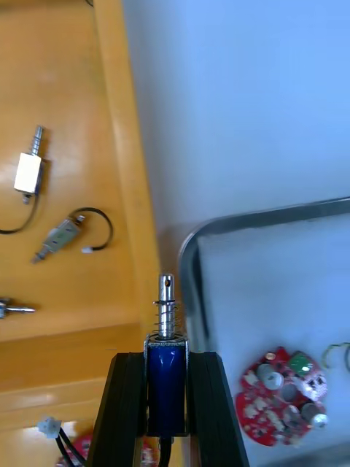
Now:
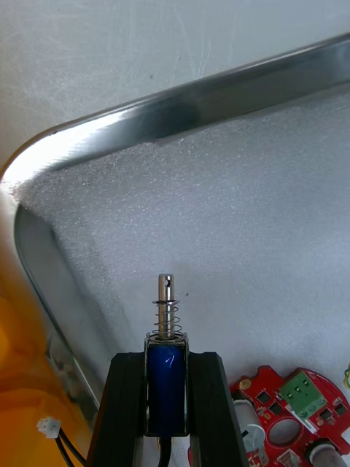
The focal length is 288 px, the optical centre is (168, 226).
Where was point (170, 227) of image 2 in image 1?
[242, 265]
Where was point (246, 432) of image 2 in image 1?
[272, 378]
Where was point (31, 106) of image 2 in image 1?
[190, 203]
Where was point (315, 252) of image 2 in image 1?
[308, 285]
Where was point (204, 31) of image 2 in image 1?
[267, 183]
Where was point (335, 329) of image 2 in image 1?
[317, 329]
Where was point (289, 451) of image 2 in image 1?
[290, 406]
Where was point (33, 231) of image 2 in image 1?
[191, 258]
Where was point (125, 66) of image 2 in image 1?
[234, 192]
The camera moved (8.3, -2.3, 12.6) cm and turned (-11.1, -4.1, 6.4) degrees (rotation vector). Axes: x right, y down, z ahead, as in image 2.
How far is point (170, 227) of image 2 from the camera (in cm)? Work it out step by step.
Match in image 1: (242, 265)
Lens distortion: small
With the camera's turn undone = (242, 265) rotated by (11.1, 4.1, -6.4) degrees = (265, 199)
Disparity in x = 265 - 170 = 95 px
Pixels from centre = 265 - 168 = 97 px
Depth = (focal length × move right - pixels from centre × move ahead) / disparity = (288 × 8.3 - 97 × 12.6) / 95 = (2390.4 - 1222.2) / 95 = 1168.2 / 95 = 12.3 cm
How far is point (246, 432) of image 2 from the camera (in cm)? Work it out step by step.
Match in image 1: (272, 378)
Lens distortion: small
With the camera's turn undone = (272, 378) rotated by (11.1, 4.1, -6.4) degrees = (300, 303)
Disparity in y = 303 - 432 = -129 px
Pixels from centre = 303 - 226 = 77 px
Depth = (focal length × move down - pixels from centre × move ahead) / disparity = (288 × (-2.3) - 77 × 12.6) / (-129) = (-662.4 - 970.2) / (-129) = -1632.6 / (-129) = 12.7 cm
